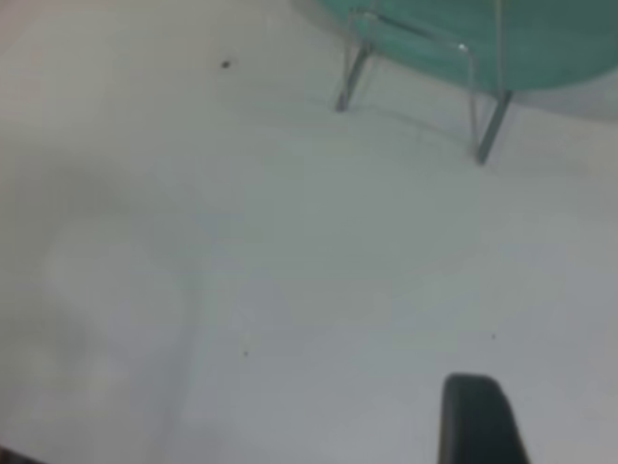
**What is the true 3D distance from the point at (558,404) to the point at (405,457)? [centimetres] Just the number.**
7.8

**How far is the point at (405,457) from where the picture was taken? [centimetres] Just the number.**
40.8

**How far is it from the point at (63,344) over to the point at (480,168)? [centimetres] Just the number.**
24.6

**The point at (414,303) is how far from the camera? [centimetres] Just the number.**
43.3

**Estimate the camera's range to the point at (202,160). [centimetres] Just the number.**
47.7

